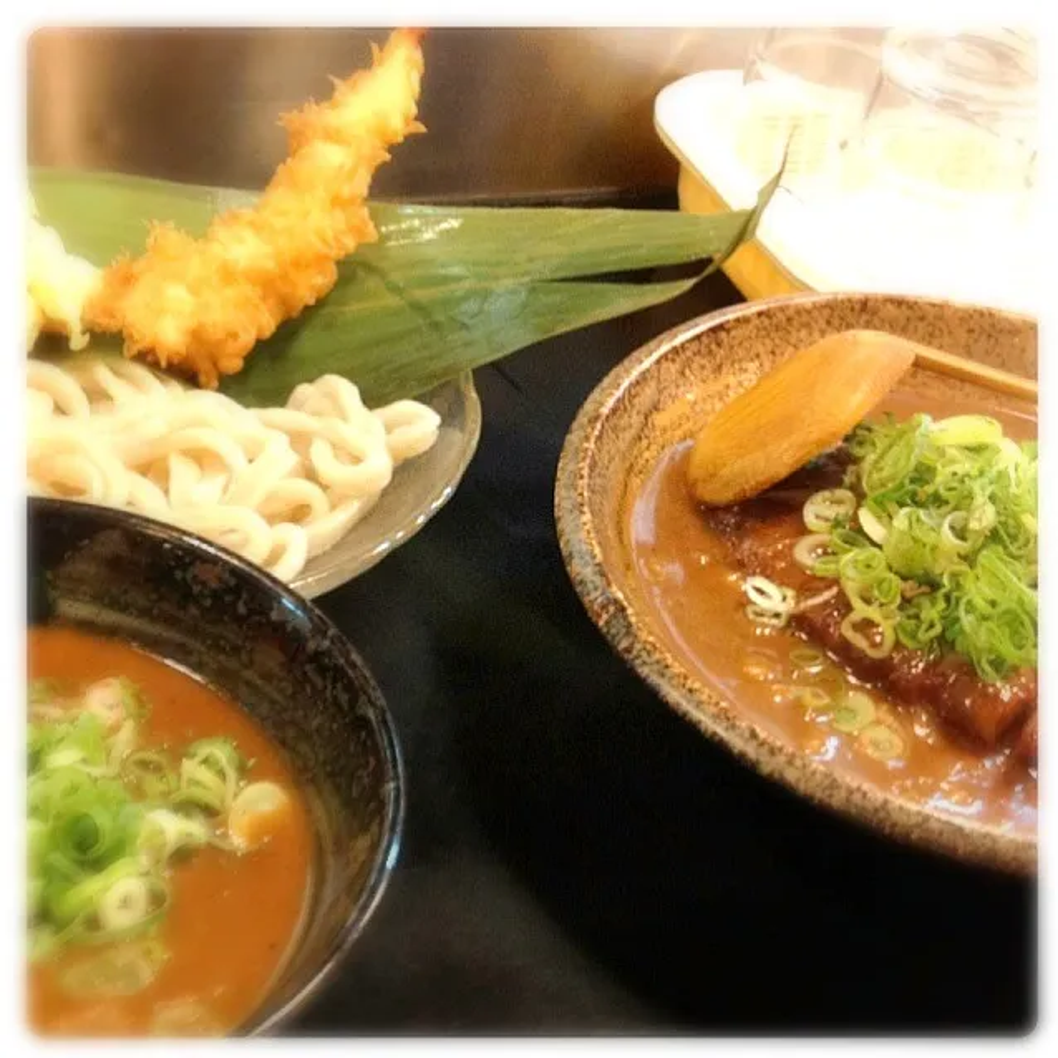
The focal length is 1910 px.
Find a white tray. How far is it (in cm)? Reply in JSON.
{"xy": [843, 219], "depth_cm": 78.1}
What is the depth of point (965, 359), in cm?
67.9
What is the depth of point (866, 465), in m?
0.616
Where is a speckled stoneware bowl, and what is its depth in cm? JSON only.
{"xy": [670, 418], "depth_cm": 64.8}
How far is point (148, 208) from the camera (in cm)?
67.4
